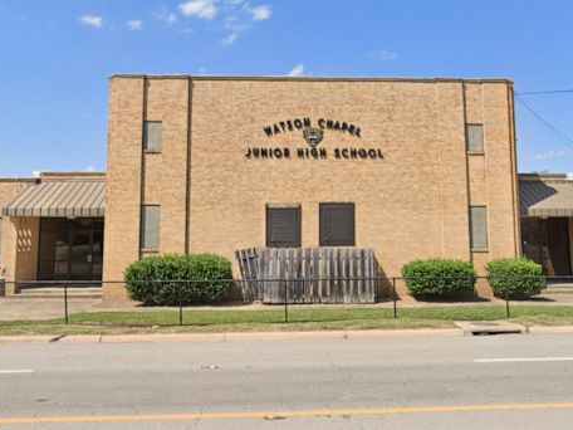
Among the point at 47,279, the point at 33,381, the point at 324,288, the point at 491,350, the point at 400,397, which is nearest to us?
the point at 400,397

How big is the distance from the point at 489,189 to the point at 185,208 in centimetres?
1173

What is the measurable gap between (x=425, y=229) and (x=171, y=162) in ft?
32.8

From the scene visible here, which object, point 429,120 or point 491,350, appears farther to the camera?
point 429,120

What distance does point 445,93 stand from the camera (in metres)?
20.9

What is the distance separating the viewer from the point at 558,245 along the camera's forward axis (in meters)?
24.1

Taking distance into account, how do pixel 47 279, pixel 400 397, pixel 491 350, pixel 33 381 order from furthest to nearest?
pixel 47 279 > pixel 491 350 > pixel 33 381 > pixel 400 397

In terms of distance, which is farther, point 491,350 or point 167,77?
point 167,77

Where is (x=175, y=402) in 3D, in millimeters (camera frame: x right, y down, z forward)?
(-1347, 2276, 6450)

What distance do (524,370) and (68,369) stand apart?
24.0ft

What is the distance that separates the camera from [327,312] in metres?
15.7

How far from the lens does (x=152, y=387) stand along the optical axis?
729cm

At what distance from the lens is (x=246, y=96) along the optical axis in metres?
20.7

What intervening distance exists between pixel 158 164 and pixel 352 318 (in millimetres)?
9910

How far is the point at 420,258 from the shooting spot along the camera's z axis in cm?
2019

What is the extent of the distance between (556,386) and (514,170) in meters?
15.2

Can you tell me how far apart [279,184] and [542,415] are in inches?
606

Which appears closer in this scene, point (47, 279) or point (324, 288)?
point (324, 288)

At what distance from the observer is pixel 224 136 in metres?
20.4

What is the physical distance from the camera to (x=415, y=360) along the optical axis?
9.29 metres

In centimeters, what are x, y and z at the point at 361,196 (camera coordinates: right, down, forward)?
(289, -70, 2047)

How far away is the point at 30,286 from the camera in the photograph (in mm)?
21452

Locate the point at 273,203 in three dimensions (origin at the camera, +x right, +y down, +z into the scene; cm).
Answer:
(-50, -46, 2030)
